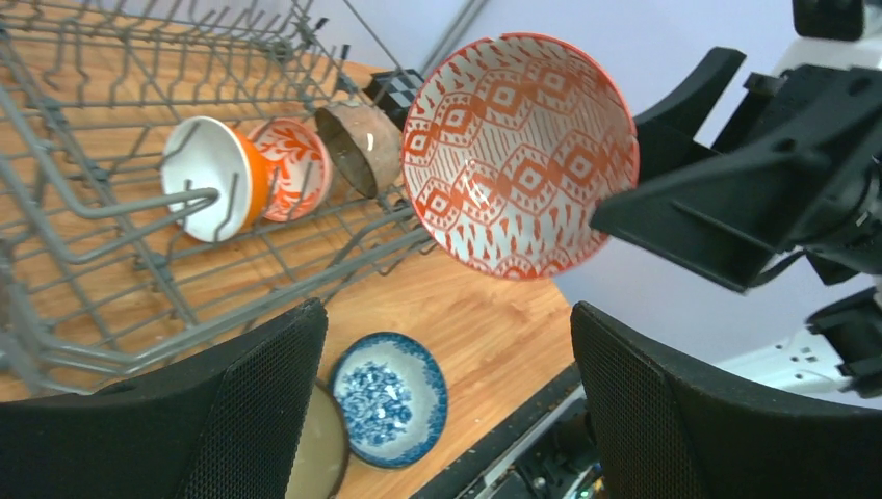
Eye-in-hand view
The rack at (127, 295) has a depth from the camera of 39.3 cm.
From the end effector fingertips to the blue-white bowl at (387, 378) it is 33.0 cm.
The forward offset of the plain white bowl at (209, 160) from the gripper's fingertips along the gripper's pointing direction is 25.0 cm.
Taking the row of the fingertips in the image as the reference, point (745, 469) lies below it.
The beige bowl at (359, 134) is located 40.9 cm from the end effector's fingertips.
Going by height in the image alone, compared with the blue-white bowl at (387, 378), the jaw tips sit higher.
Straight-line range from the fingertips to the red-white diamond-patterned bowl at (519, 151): 13.4 cm.
